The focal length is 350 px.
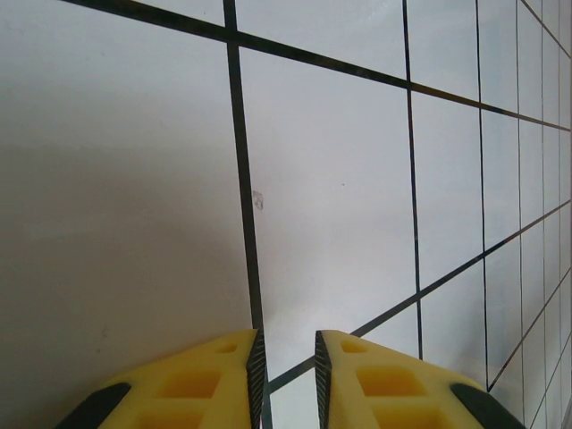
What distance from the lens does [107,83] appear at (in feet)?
0.238

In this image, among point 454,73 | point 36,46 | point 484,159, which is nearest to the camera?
point 36,46

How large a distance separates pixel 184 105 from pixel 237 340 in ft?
0.188

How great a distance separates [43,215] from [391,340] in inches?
5.53

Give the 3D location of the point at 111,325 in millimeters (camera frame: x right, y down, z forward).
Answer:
(-36, 23, 74)

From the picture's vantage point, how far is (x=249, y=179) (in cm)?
9.9

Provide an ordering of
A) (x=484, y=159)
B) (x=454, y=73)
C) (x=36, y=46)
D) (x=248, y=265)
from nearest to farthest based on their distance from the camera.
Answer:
(x=36, y=46)
(x=248, y=265)
(x=454, y=73)
(x=484, y=159)

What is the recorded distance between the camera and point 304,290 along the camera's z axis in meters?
0.115

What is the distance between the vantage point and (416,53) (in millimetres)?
168

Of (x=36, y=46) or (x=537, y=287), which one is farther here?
(x=537, y=287)

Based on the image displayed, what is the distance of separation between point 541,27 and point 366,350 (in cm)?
43.2

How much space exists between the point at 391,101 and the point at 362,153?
33 millimetres

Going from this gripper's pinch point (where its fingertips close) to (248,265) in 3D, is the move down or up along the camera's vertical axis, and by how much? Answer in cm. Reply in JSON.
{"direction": "up", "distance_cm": 2.0}

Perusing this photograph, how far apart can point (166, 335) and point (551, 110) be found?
491 mm

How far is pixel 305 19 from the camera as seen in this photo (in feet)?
0.374

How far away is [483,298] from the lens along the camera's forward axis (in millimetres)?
243

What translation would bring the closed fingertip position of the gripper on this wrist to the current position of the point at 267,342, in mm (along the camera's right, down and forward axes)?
(-6, 3, 10)

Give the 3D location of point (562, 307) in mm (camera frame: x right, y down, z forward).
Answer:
(379, 124, 477)

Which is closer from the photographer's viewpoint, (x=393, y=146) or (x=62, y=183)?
(x=62, y=183)

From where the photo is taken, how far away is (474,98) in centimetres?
22.4

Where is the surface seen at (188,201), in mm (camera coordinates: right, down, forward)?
(-23, -4, 86)

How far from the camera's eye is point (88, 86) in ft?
0.230

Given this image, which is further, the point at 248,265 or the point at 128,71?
the point at 248,265

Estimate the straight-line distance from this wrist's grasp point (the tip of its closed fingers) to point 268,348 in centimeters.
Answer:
1.3

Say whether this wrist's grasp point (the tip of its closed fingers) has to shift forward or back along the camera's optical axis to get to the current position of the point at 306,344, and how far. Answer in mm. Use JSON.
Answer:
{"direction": "forward", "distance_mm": 22}

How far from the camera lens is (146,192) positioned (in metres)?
0.079

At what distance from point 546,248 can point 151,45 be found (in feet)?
1.507
